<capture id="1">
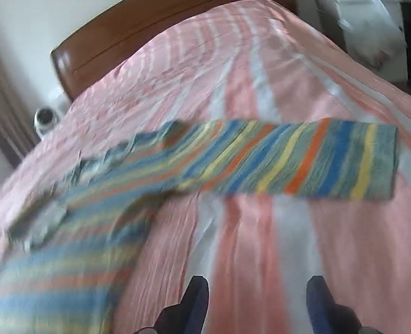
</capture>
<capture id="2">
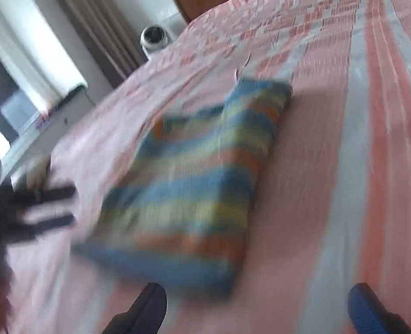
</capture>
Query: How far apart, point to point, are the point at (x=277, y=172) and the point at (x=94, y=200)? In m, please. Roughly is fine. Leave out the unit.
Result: 0.3
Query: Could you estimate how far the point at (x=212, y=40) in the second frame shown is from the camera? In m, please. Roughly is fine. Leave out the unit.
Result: 0.9
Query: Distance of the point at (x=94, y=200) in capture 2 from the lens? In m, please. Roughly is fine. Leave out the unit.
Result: 0.4
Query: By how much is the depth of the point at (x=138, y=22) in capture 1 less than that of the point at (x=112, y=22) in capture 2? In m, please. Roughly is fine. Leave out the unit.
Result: 0.4
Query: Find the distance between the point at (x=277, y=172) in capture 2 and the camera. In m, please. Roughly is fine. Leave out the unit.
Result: 0.2
